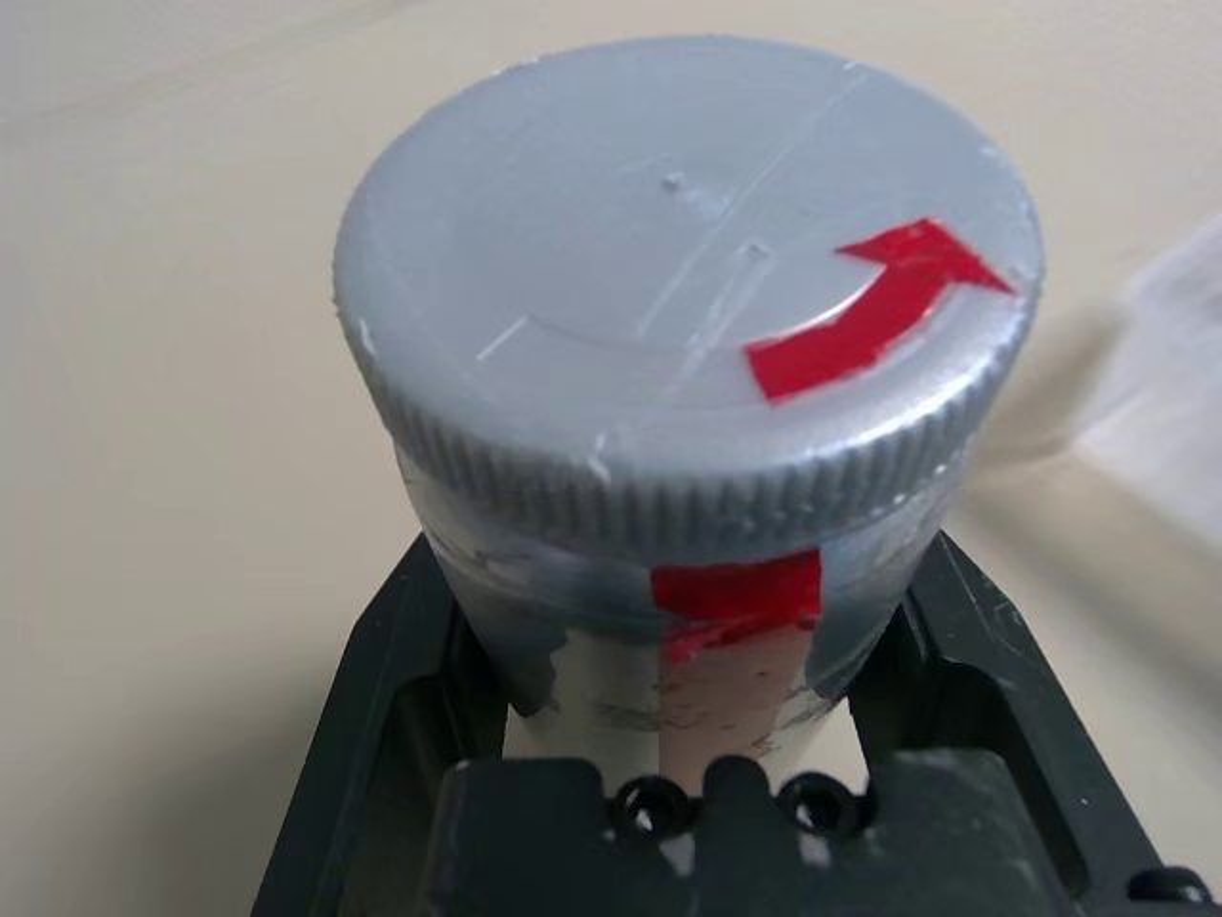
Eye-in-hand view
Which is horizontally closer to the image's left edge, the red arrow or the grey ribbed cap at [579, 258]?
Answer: the grey ribbed cap
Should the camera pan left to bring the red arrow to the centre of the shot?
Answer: no
